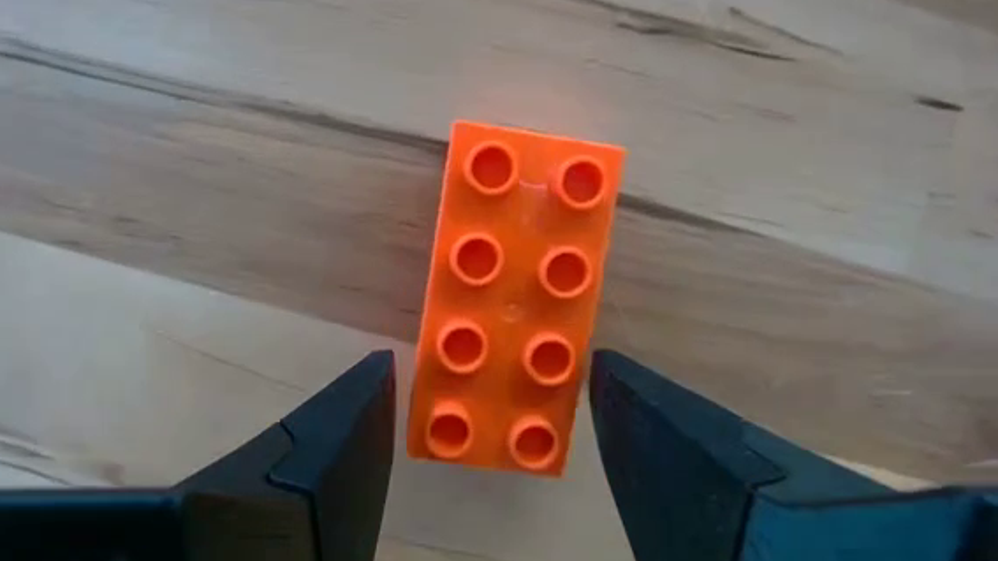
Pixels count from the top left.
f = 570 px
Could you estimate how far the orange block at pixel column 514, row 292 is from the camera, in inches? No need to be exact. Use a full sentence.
The orange block at pixel column 514, row 292 is at a depth of 4 inches.

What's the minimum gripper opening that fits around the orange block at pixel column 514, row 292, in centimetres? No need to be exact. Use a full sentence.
Side to side, the width of the orange block at pixel column 514, row 292 is about 3 centimetres.

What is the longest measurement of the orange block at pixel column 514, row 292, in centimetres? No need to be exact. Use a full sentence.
In the real world, the longest dimension of the orange block at pixel column 514, row 292 is about 6 centimetres.

